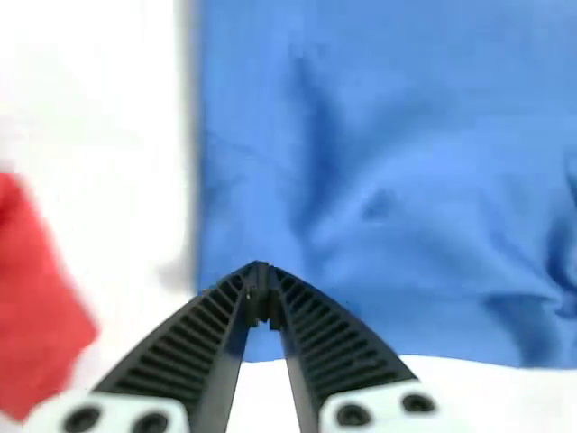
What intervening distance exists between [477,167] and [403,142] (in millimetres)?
32

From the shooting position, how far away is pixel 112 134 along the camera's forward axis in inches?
5.98

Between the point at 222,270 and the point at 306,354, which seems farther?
the point at 222,270

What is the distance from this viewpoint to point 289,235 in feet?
0.552

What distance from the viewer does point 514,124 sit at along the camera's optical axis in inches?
6.04

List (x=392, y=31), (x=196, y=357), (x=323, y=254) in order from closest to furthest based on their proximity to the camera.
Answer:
(x=196, y=357)
(x=392, y=31)
(x=323, y=254)

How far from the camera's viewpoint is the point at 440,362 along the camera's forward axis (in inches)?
7.63

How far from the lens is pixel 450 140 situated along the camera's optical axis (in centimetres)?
15.6

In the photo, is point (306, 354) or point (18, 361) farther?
point (18, 361)

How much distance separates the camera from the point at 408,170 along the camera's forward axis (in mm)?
158

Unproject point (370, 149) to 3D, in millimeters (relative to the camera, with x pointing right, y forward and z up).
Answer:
(32, 155, 26)

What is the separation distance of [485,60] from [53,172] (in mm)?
165

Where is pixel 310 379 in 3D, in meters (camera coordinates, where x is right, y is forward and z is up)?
(0.005, 0.083, -0.033)

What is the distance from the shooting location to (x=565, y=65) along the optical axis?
0.145 meters

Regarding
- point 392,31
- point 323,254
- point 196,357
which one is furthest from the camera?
point 323,254

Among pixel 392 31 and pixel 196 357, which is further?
pixel 392 31

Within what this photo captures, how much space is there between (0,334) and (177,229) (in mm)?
73

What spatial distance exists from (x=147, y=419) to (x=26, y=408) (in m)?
0.122

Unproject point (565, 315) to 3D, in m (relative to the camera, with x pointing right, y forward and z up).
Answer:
(0.123, 0.181, -0.044)

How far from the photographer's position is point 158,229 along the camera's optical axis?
16.6 cm

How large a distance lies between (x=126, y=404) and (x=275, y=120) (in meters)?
0.108

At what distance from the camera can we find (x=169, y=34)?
0.139m
